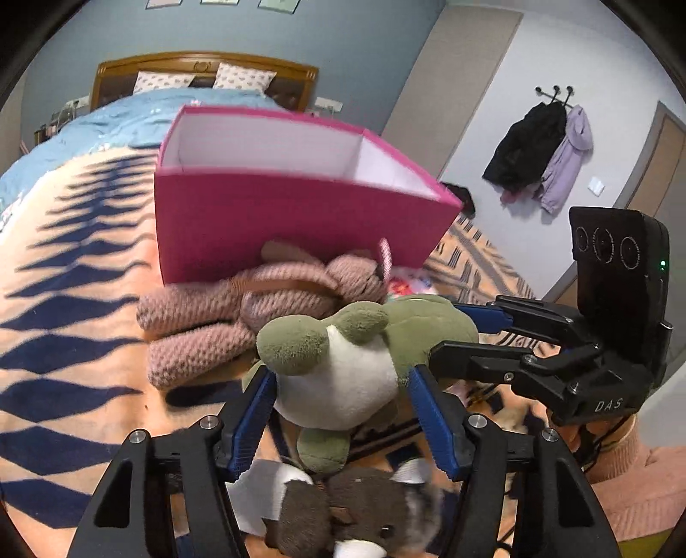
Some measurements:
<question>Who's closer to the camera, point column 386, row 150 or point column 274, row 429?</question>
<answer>point column 274, row 429</answer>
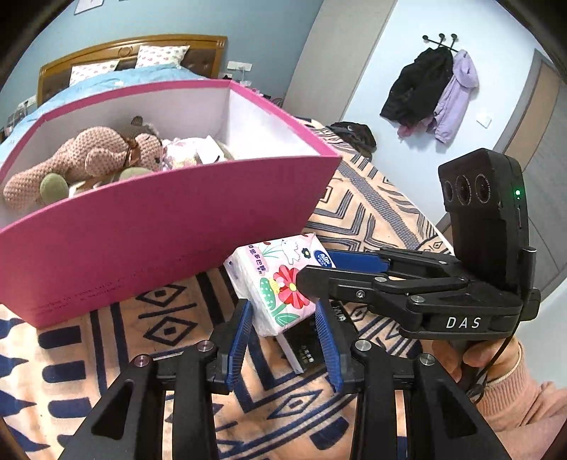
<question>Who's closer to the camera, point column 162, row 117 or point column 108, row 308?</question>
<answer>point column 108, row 308</answer>
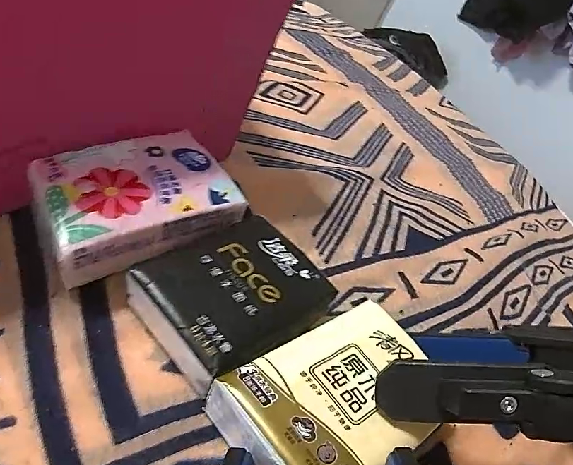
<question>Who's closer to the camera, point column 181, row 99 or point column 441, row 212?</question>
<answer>point column 181, row 99</answer>
